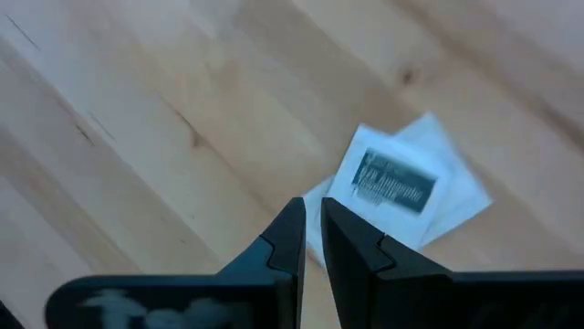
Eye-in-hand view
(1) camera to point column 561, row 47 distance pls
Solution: That's 13.5 cm.
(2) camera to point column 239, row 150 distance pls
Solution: About 16.7 cm from the camera.
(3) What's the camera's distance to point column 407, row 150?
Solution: It's 15.0 cm away.
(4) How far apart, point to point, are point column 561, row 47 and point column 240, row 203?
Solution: Somewhere around 17.4 cm.
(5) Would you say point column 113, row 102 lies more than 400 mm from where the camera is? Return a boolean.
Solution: False
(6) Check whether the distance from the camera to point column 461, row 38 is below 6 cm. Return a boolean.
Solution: False
